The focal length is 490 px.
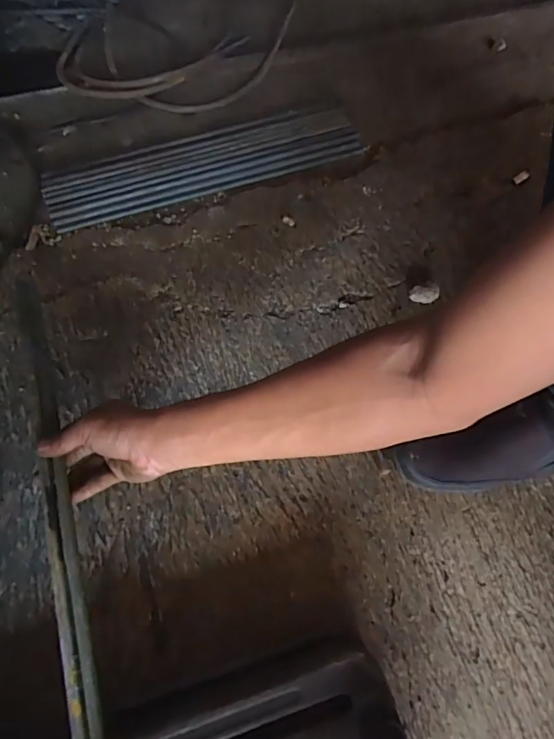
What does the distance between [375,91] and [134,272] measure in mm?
585

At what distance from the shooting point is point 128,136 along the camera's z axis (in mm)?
838

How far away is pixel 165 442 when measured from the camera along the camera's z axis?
430 mm

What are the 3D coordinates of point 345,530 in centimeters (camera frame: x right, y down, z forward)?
(7.3, 17.1, 52.1)

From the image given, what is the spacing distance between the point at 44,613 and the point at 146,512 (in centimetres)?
13.3

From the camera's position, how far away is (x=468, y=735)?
0.440 metres

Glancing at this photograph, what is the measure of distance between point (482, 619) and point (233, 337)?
0.418 m

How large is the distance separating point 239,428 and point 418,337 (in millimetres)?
161

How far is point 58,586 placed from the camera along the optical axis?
0.417 metres

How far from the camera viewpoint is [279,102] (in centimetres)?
93.7

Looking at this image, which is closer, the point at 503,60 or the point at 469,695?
the point at 469,695

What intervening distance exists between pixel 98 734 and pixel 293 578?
208 mm

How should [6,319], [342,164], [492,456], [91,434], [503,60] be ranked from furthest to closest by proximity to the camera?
[503,60] → [342,164] → [6,319] → [492,456] → [91,434]

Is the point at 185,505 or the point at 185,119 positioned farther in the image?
the point at 185,119

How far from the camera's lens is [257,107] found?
2.971 feet

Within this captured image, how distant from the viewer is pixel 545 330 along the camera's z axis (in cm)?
25.9

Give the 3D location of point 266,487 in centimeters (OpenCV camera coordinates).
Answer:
(-1.2, 13.1, 54.2)

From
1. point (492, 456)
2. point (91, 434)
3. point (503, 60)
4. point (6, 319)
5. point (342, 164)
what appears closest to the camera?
point (91, 434)

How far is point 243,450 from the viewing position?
0.411 m

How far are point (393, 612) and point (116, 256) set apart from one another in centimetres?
57.2

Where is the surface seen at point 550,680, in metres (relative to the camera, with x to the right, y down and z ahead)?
(0.259, 0.295, 0.463)

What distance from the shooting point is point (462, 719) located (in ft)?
1.462
